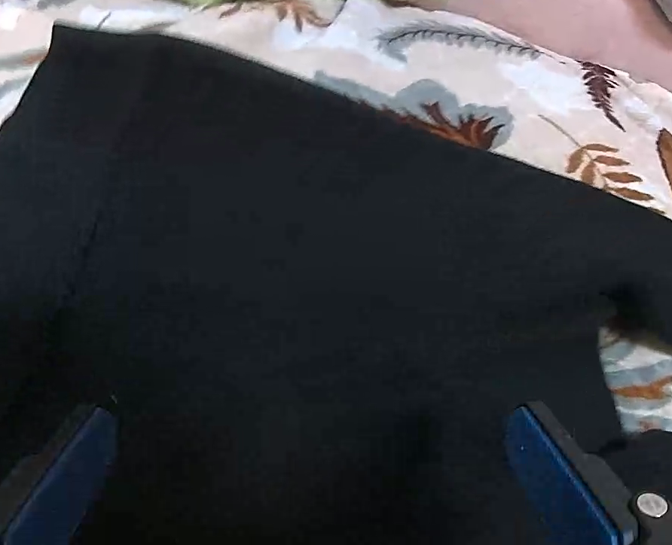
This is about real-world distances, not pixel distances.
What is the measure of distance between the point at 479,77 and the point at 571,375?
26.5 centimetres

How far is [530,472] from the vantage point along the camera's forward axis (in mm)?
95

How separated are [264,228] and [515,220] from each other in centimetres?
11.3

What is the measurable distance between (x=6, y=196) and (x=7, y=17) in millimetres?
291

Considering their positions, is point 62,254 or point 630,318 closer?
point 62,254

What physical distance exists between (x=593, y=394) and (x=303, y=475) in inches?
5.09

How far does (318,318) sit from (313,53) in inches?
8.80

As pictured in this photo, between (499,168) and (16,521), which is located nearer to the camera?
(16,521)

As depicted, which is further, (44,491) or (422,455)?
(422,455)

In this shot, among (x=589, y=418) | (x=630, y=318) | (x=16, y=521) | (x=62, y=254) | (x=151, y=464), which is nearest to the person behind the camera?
(x=16, y=521)

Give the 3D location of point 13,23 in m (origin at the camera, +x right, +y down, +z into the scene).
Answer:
(-0.271, -0.213, 0.282)

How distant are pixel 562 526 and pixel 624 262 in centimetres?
16.2

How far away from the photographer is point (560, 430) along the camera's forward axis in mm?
92

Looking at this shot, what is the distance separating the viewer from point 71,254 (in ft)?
0.484

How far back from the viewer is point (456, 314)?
0.175 metres

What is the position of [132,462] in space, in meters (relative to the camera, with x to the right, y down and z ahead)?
(-0.060, 0.057, 0.121)

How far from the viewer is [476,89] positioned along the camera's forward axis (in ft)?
1.091

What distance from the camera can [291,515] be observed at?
124 millimetres

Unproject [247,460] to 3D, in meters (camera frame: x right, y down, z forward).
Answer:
(-0.026, 0.057, 0.130)

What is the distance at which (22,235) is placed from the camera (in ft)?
0.468

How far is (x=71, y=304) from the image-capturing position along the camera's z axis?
0.462 ft

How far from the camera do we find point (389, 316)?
0.552 feet

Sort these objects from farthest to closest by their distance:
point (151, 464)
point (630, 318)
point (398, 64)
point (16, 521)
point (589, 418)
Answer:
point (398, 64) > point (630, 318) > point (589, 418) > point (151, 464) > point (16, 521)
